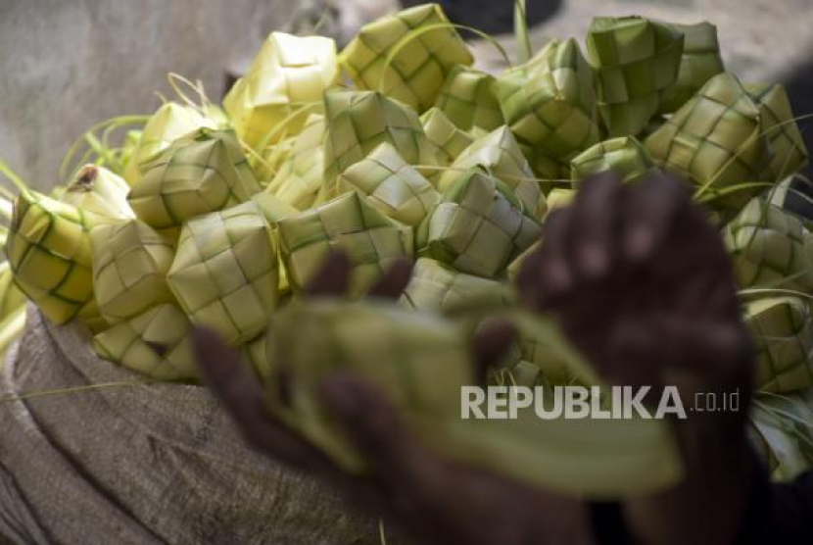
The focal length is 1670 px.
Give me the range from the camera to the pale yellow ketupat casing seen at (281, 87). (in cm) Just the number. 99.3
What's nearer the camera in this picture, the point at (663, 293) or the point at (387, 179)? point at (663, 293)
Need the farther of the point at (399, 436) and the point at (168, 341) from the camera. point at (168, 341)
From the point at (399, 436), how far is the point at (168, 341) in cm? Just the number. 37.1
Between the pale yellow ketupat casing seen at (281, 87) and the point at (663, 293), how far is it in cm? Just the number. 55.2
